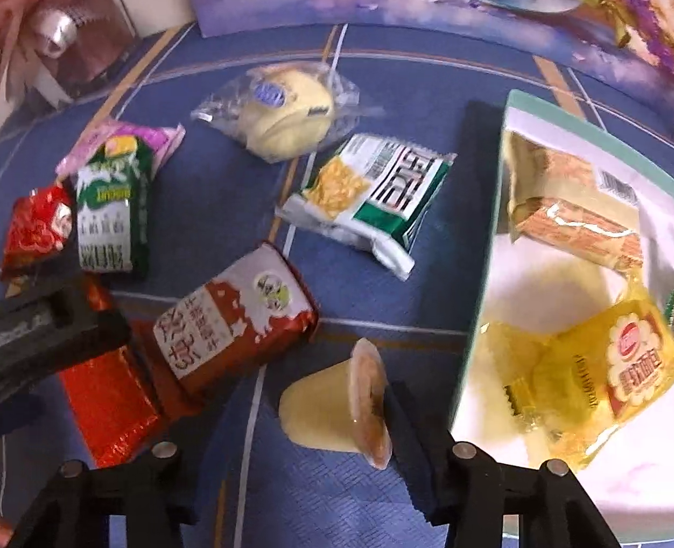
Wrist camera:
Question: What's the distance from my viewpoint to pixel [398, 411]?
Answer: about 8.8 cm

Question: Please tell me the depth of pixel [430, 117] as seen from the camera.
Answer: about 19.6 cm

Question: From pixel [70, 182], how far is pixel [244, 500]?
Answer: about 21.9 cm

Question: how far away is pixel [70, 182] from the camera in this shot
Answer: about 16.1 cm

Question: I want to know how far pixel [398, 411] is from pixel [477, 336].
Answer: about 4.4 cm

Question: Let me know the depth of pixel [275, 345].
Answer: about 12.4 cm

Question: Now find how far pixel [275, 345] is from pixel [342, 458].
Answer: about 5.6 cm

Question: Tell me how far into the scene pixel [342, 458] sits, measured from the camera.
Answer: about 12.3 cm

